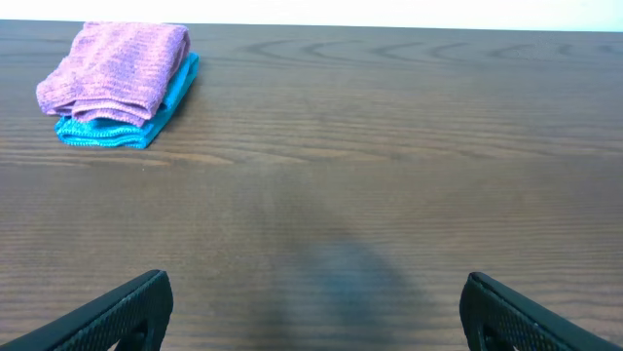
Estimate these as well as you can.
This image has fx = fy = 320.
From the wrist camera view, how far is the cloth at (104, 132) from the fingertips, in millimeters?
My estimate: 312 mm.
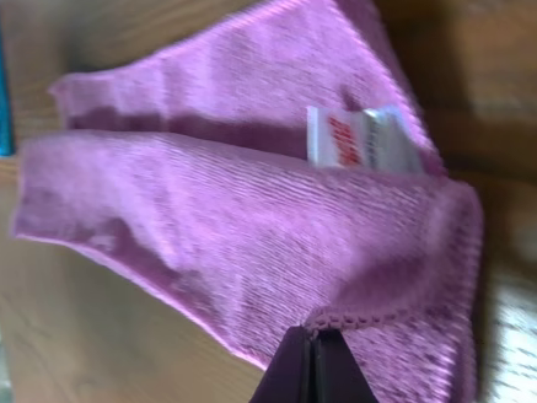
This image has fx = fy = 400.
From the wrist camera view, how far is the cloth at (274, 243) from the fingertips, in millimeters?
My estimate: 55 mm.
